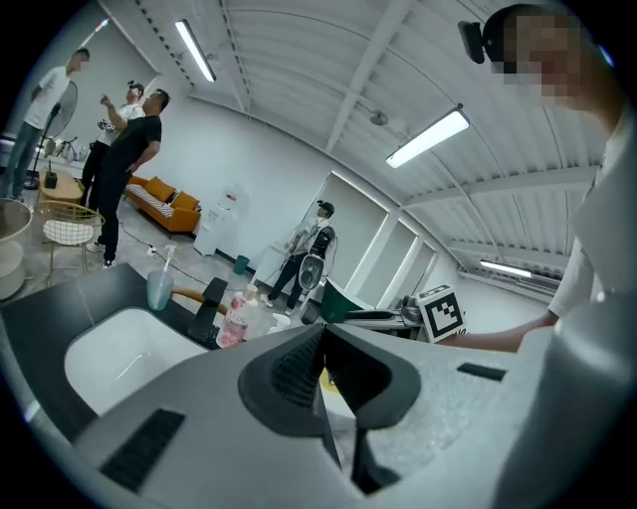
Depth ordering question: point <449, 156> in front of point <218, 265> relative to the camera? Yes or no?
yes
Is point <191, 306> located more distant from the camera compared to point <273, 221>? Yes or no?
no
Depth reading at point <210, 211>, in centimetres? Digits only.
210
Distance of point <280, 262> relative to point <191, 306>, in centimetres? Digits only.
129
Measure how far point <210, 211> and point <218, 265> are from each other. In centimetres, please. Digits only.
91
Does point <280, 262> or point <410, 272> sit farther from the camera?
point <410, 272>
